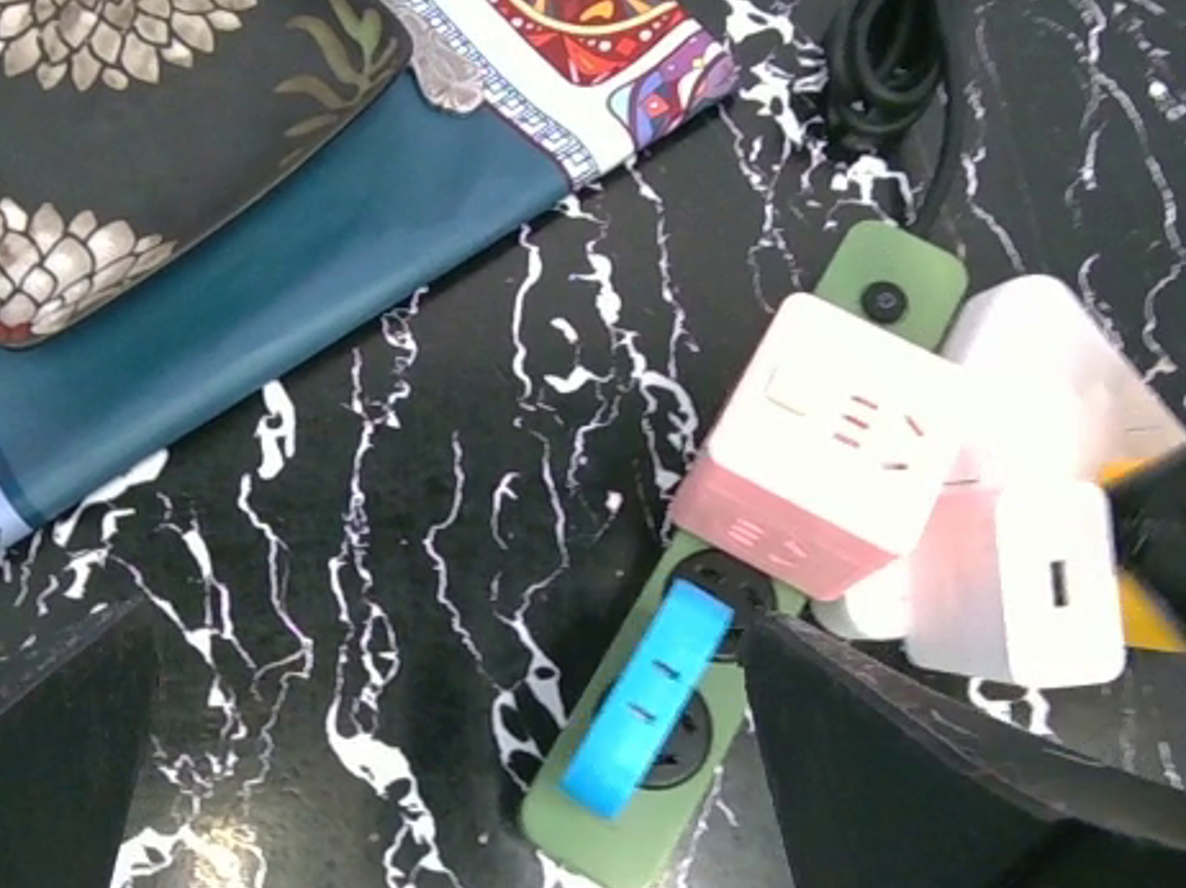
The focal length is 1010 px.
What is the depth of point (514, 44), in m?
0.401
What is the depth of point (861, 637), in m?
0.320
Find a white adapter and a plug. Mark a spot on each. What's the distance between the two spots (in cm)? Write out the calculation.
White adapter: at (1017, 606), depth ≈ 26.1 cm
Plug: at (830, 452), depth ≈ 26.6 cm
Offset in the image plane ≈ 6.3 cm
Depth offset = 26.6 − 26.1 = 0.5 cm
Straight-line distance = √(offset in the image plane² + depth offset²) = √(6.3² + 0.5²) = 6.3 cm
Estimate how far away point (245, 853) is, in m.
0.319
